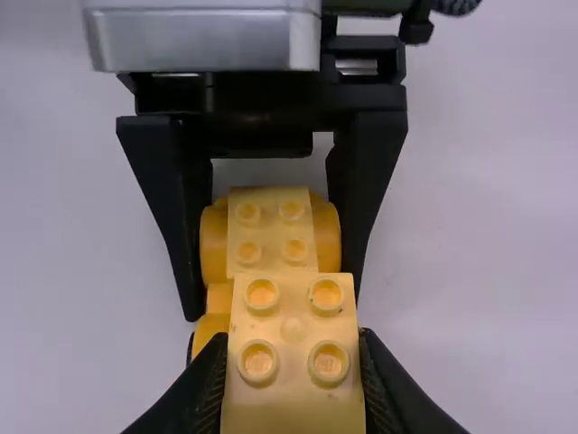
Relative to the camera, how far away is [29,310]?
5.98 inches

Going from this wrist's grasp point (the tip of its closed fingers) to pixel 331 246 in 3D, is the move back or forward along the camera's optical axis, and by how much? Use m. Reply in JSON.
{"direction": "forward", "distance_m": 0.030}

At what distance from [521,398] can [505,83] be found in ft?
0.705

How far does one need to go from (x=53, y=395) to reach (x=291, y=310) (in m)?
0.111

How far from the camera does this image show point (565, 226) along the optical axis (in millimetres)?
189

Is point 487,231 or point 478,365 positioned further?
point 487,231

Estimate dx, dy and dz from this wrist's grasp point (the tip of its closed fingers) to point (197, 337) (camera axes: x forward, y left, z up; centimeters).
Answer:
(0.6, 2.7, 0.1)

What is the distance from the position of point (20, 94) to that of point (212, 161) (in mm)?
140

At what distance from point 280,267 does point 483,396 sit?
105mm

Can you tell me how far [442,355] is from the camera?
15.0cm

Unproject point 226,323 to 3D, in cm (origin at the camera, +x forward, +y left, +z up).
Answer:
(10.4, 1.9, -3.0)

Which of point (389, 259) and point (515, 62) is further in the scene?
point (515, 62)

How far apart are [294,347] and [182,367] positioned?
0.078m

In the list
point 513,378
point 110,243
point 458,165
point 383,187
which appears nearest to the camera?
point 383,187

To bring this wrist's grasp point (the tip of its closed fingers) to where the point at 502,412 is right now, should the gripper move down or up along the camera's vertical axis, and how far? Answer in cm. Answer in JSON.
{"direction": "down", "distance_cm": 4.1}

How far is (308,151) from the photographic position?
156mm

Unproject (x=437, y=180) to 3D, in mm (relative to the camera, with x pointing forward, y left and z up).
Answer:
(202, -85, 23)

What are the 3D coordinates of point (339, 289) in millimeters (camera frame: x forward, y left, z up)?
(93, -13, -18)

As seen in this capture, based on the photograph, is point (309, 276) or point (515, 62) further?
point (515, 62)

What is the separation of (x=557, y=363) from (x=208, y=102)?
0.176 m

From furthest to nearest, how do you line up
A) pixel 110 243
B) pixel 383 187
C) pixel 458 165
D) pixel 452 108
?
1. pixel 452 108
2. pixel 458 165
3. pixel 110 243
4. pixel 383 187

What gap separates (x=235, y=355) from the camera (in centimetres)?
8.4

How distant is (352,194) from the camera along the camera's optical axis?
121mm

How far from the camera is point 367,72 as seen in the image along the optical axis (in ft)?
0.411

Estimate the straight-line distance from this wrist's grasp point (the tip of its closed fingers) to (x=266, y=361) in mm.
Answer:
13

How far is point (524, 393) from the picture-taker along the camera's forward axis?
0.143m

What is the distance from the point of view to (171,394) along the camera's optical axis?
0.063 m
